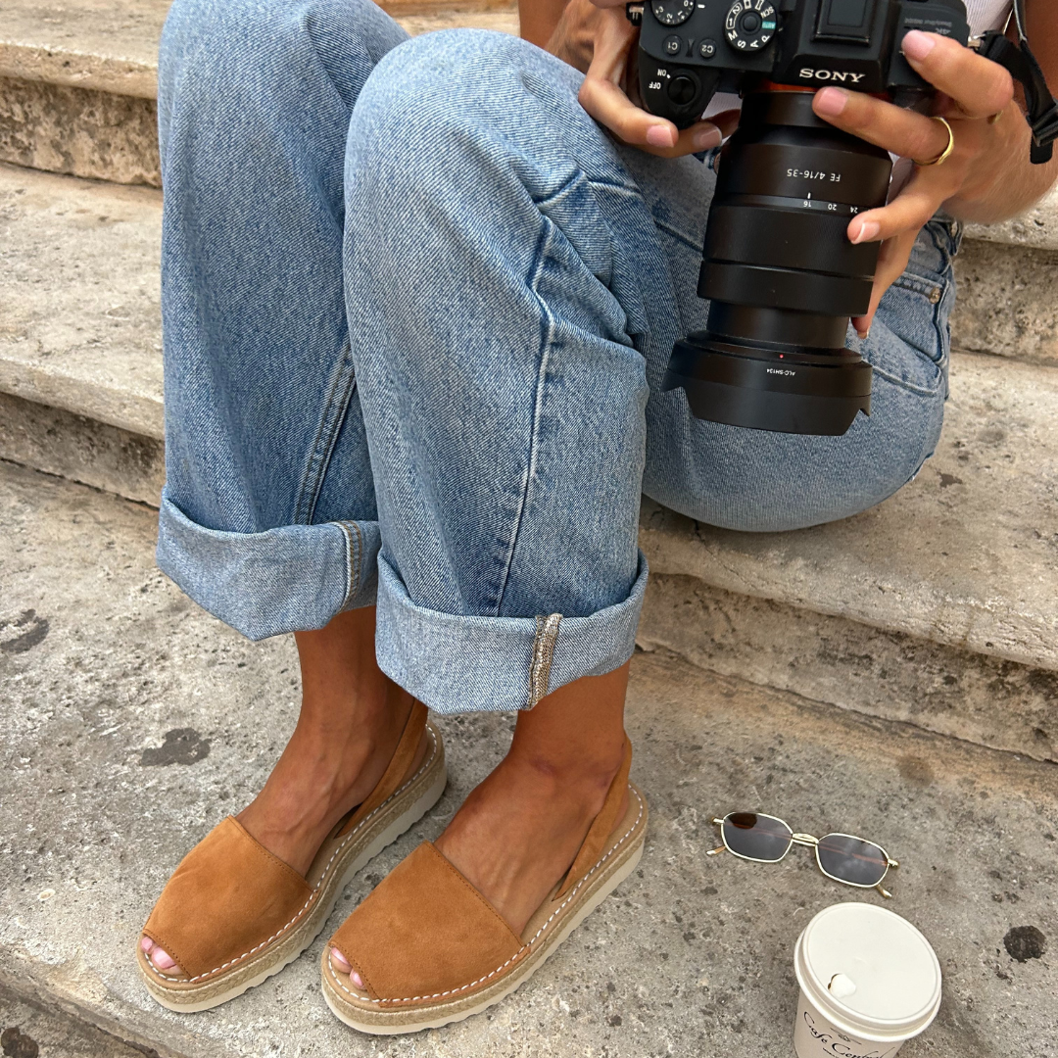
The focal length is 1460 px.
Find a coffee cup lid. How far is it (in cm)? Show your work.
Position in the image: (869, 971)
Opposite edges: (806, 926), (933, 1018)
Span in pixels = √((933 − 806)² + (1018 − 926)²) = 157 px
Real span ≈ 8.6 cm
Depth = focal length × real span ÷ span in pixels = 1460 × 8.6 ÷ 157 = 80.0 cm
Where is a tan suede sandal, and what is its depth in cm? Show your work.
Position in the image: (464, 933)
Opposite edges: (328, 1005), (646, 831)
Span in pixels = √((646 − 328)² + (1005 − 831)²) = 362 px
Real span ≈ 21.6 cm
Depth = focal length × real span ÷ span in pixels = 1460 × 21.6 ÷ 362 = 87.1 cm
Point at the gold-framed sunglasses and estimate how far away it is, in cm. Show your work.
Position in the image: (829, 849)
Opposite edges: (714, 822), (896, 867)
Span in pixels = √((896 − 714)² + (867 − 822)²) = 187 px
Real span ≈ 12.4 cm
Depth = focal length × real span ÷ span in pixels = 1460 × 12.4 ÷ 187 = 96.8 cm
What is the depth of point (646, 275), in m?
0.811
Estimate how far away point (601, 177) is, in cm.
77.4
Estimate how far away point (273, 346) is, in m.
0.846
